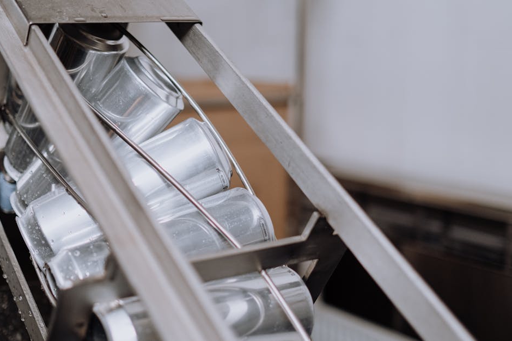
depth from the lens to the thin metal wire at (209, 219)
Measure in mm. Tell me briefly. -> 443 millimeters from the camera.
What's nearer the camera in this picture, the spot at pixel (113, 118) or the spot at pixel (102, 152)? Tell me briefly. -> Should be the spot at pixel (102, 152).
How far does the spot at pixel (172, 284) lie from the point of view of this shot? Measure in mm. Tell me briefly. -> Approximately 344 millimeters.
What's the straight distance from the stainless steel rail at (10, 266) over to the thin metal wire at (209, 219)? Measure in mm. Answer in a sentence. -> I get 140 millimeters.
